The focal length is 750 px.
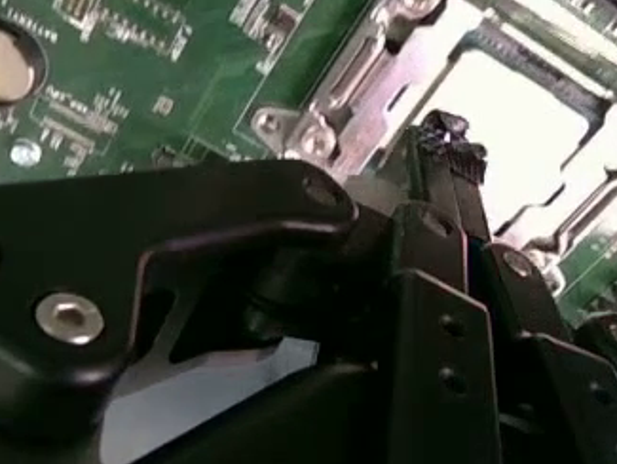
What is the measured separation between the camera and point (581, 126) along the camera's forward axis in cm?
18.0

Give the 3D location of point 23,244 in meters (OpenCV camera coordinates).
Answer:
(-0.029, 0.001, 0.080)

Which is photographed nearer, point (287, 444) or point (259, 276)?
point (287, 444)

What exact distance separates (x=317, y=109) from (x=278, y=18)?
0.024 metres

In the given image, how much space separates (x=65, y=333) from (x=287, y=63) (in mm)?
129

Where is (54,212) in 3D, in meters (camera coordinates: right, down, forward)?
(-0.028, -0.002, 0.086)

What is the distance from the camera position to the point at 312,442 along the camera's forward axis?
7.7 cm

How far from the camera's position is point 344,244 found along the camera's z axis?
0.113 metres

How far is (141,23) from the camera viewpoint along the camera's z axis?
18.8cm

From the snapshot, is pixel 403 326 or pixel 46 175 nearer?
pixel 403 326

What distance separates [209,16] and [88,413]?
13.2 cm

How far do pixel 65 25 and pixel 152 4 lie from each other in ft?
0.078

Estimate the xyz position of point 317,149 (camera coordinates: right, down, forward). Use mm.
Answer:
(3, -21, 196)

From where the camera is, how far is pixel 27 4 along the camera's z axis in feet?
0.623

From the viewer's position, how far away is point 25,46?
0.192m

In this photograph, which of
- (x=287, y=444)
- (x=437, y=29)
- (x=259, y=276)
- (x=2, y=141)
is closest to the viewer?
(x=287, y=444)

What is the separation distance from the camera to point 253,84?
0.636 ft

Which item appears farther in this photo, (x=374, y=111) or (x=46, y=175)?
(x=46, y=175)

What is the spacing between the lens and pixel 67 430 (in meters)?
0.073

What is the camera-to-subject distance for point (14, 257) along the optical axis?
0.078 meters

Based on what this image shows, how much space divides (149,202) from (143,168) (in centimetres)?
12.3

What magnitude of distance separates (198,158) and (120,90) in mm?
27

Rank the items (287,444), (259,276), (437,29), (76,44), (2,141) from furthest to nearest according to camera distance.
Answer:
(2,141) → (76,44) → (437,29) → (259,276) → (287,444)
